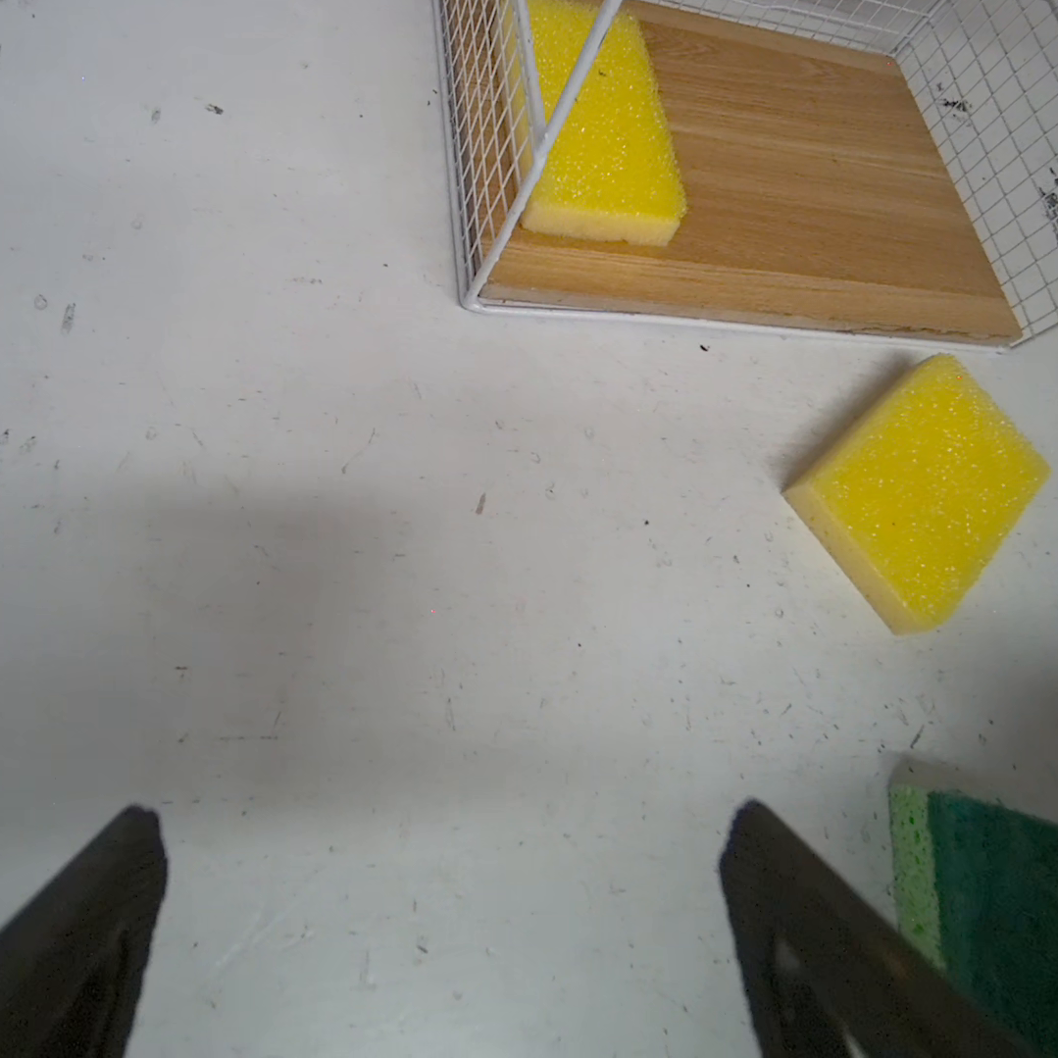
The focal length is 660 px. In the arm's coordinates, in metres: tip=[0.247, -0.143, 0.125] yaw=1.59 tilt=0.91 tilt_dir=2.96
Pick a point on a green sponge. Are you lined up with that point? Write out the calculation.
Green sponge: at (1002, 880)
Where the gripper would land if lowered straight down: (333, 803)
Error right in the picture: about 0.220 m
Error up in the picture: about -0.024 m
Picture right, in the arm's axes = (cos(yaw), sin(yaw)) = (cos(1.59), sin(1.59)) = (-0.019, 1.000)
Picture up, in the arm's axes = (-sin(yaw), cos(yaw)) = (-1.000, -0.019)
Move = error right * picture right + error up * picture up = 0.220 * (-0.019, 1.000) + (-0.024) * (-1.000, -0.019) = (0.020, 0.220) m
Goal = tip + move = (0.247, -0.143) + (0.020, 0.220) = (0.267, 0.077) m
Distance to move = sqrt(0.020^2 + 0.220^2) = 0.221 m
Lined up (within 0.02 m)? 0.221 >= 0.02, so no
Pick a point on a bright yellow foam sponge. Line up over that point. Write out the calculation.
Bright yellow foam sponge: at (910, 500)
Where the gripper would land if lowered straight down: (333, 803)
Error right in the picture: about 0.228 m
Error up in the picture: about 0.102 m
Picture right, in the arm's axes = (cos(yaw), sin(yaw)) = (cos(1.59), sin(1.59)) = (-0.019, 1.000)
Picture up, in the arm's axes = (-sin(yaw), cos(yaw)) = (-1.000, -0.019)
Move = error right * picture right + error up * picture up = 0.228 * (-0.019, 1.000) + 0.102 * (-1.000, -0.019) = (-0.106, 0.226) m
Goal = tip + move = (0.247, -0.143) + (-0.106, 0.226) = (0.141, 0.083) m
Distance to move = sqrt((-0.106)^2 + 0.226^2) = 0.250 m
Lined up already (within 0.02 m)? 0.250 >= 0.02, so no
